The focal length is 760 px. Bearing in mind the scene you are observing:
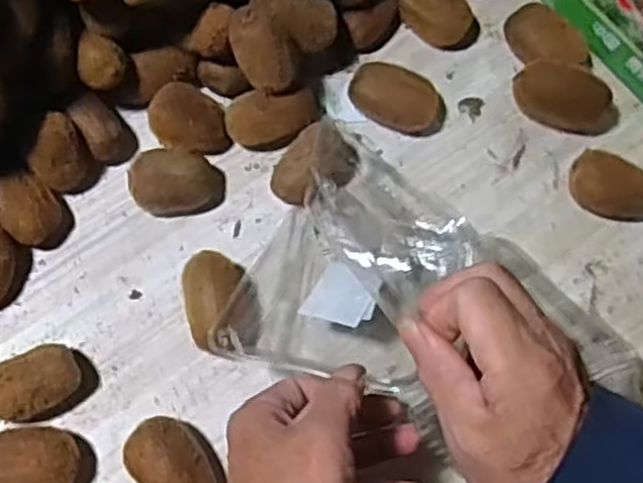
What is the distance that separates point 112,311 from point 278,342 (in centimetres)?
11.7

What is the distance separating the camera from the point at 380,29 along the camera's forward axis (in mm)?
626

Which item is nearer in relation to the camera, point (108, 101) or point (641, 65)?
point (108, 101)

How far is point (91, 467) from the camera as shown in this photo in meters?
0.473

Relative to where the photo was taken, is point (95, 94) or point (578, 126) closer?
point (95, 94)

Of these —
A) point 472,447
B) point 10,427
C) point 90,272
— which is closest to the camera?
point 472,447

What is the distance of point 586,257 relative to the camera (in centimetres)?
59.8

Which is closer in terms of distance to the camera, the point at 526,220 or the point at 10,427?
the point at 10,427

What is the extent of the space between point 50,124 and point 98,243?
92 mm

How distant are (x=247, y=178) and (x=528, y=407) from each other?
28.4cm

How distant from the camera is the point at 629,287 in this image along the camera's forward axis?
597mm

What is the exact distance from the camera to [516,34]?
0.639m

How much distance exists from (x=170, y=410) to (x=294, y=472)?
17.5 centimetres

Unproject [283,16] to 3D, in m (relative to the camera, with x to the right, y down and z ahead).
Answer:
(-0.030, -0.161, 0.548)

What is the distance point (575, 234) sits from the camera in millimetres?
603

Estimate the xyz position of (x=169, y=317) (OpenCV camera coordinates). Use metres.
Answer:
(-0.107, 0.053, 0.518)

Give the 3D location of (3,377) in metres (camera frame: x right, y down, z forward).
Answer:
(-0.198, 0.085, 0.447)

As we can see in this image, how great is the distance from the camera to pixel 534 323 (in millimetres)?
374

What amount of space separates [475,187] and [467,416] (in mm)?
267

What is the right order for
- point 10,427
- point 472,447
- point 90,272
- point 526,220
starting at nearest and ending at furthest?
point 472,447
point 10,427
point 90,272
point 526,220

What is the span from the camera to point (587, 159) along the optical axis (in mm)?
601

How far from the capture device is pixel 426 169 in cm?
60.2

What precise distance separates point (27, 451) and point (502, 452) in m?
0.269
